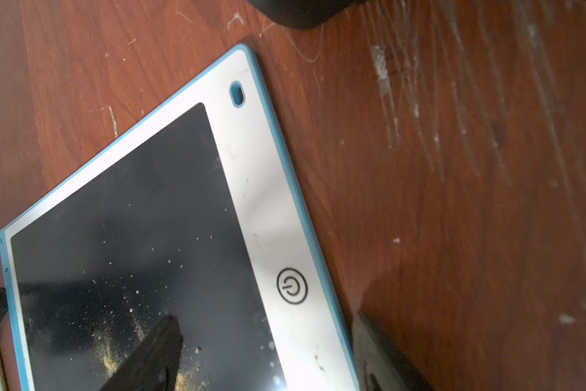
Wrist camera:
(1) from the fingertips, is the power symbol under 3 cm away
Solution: Yes.
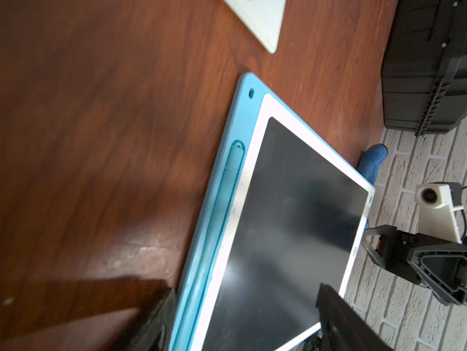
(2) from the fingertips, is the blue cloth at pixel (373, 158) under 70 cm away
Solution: Yes.
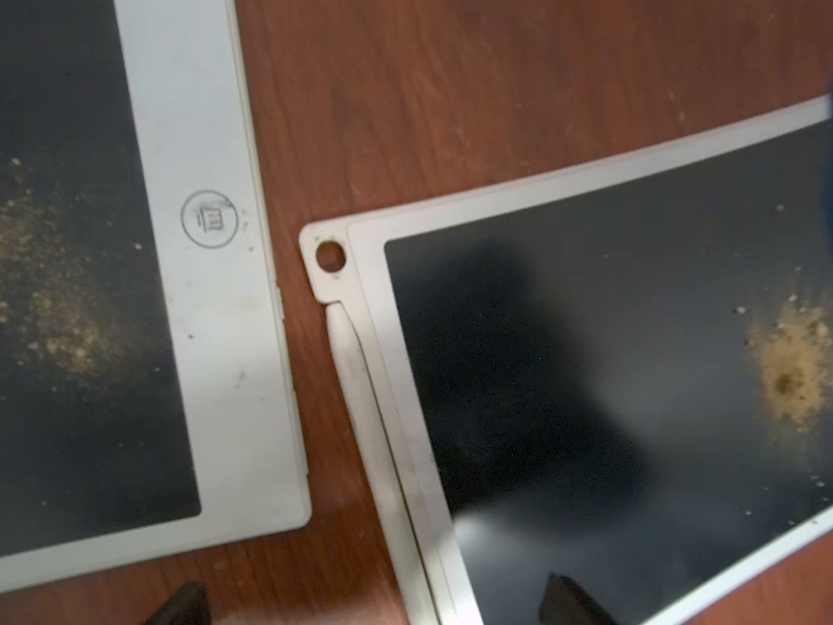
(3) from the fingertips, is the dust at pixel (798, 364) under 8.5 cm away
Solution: No.
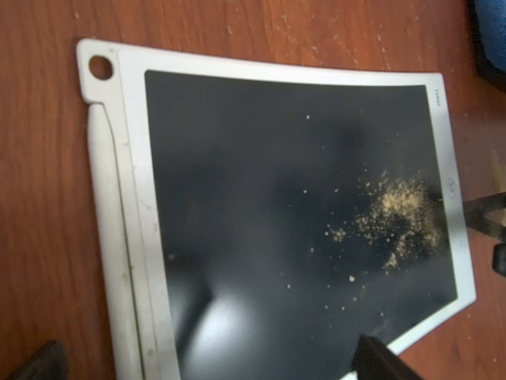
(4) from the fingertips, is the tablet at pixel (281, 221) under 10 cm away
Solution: Yes.
